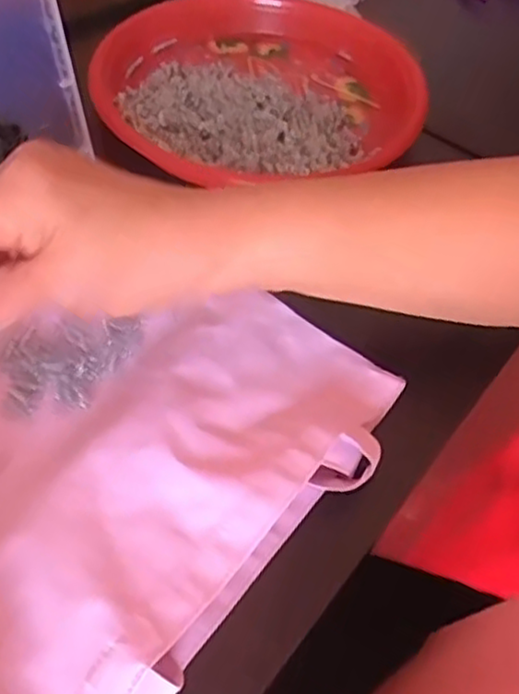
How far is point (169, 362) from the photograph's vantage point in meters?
0.364

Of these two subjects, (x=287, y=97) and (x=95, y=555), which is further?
(x=287, y=97)

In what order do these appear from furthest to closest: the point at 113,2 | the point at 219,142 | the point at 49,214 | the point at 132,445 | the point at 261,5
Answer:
the point at 113,2, the point at 261,5, the point at 219,142, the point at 132,445, the point at 49,214

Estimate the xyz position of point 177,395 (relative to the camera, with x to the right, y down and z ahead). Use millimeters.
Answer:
(-39, 23, 343)

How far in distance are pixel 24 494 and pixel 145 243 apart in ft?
0.422

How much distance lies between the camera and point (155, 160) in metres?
0.456

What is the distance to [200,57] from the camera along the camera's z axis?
0.555 meters

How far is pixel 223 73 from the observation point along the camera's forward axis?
534mm

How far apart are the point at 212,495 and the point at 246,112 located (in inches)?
11.69

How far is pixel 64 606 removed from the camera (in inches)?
11.01

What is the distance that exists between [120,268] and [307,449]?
12.2cm

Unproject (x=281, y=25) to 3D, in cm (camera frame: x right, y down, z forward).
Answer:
(1.9, -27.0, 58.4)

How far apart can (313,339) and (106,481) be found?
14.2 centimetres

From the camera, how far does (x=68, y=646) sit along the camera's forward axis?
27.2 centimetres

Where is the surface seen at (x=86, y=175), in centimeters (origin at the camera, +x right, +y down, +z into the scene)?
(-6.7, -6.6, 26.9)

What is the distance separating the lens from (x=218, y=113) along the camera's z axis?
496 mm

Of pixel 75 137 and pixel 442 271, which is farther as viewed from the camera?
pixel 75 137

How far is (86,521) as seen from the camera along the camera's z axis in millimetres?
302

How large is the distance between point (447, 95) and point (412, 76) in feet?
1.368

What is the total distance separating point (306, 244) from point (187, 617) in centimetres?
15.4

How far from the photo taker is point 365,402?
0.364 meters

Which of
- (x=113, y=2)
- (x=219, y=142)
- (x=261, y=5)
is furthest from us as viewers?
(x=113, y=2)

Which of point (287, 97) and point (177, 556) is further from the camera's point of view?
point (287, 97)
